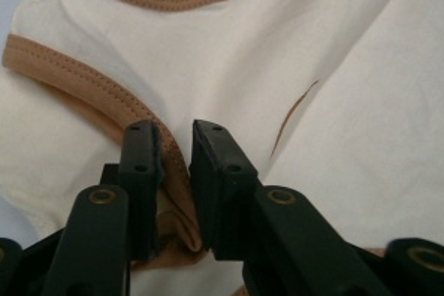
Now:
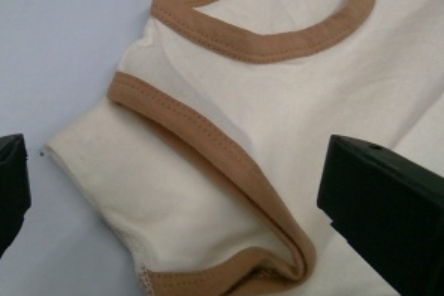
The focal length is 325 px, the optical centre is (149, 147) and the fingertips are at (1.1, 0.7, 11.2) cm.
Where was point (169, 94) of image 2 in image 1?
[68, 56]
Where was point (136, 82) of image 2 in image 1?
[30, 46]
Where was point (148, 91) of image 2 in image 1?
[44, 54]
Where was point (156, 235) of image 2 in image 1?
[61, 211]
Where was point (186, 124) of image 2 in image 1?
[89, 88]
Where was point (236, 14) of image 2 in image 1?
out of view
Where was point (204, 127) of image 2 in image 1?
[108, 89]
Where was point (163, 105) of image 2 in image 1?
[63, 68]
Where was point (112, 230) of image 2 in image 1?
[13, 210]
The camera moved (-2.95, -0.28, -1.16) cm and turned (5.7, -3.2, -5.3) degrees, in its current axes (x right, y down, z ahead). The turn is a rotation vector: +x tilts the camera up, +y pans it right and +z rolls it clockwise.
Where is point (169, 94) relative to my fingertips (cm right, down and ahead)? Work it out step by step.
Match in image 1: (68, 56)
Lens distortion: small
With the camera's turn undone = (68, 56) rotated by (-5.7, 3.2, 5.3) degrees = (96, 85)
Disparity in x = 96 − 169 = -73 px
Pixels from centre = 96 − 149 = -53 px
Depth = (focal length × move right − pixels from centre × move ahead) / disparity = (325 × (-2.95) − (-53) × (-1.16)) / (-73) = (-958.75 − 61.48) / (-73) = -1020.23 / (-73) = 14.0 cm
Right of the camera = (x − centre x) × depth / focal length = (169 − 149) × 14.0 / 325 = 0.9 cm
Down from the camera = (y − centre y) × depth / focal length = (94 − 147) × 14.0 / 325 = -2.3 cm
Offset = (right, down, depth) − fingertips = (0.9, -2.3, 14.0) − (1.1, 0.7, 11.2) = (-0.2, -3.0, 2.8) cm
Between the fingers? no
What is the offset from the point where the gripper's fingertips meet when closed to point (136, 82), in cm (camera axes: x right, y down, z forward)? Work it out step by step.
Match in image 1: (30, 46)
Lens distortion: small
With the camera's turn undone = (30, 46) rotated by (-5.7, 3.2, 5.3) degrees = (61, 73)
Disparity in x = 61 − 136 = -75 px
Pixels from centre = 61 − 149 = -88 px
Depth = (focal length × move right − pixels from centre × move ahead) / disparity = (325 × (-2.95) − (-88) × (-1.16)) / (-75) = (-958.75 − 102.08) / (-75) = -1060.83 / (-75) = 14.1 cm
Right of the camera = (x − centre x) × depth / focal length = (136 − 149) × 14.1 / 325 = -0.6 cm
Down from the camera = (y − centre y) × depth / focal length = (82 − 147) × 14.1 / 325 = -2.8 cm
Offset = (right, down, depth) − fingertips = (-0.6, -2.8, 14.1) − (1.1, 0.7, 11.2) = (-1.7, -3.5, 2.9) cm
Between the fingers? no
